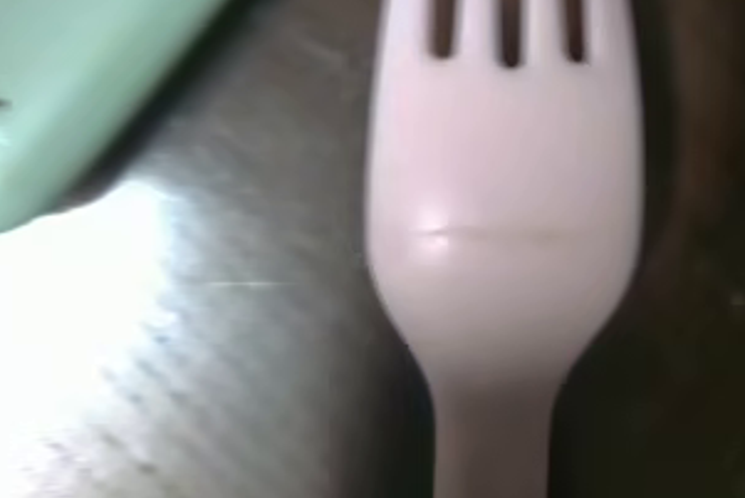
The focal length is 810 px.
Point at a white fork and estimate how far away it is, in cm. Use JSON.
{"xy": [506, 142], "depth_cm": 8.3}
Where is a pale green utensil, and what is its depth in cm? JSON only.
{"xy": [18, 53], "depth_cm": 7.5}
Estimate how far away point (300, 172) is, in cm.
8.6
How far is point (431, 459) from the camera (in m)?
0.095
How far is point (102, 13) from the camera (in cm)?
7.6
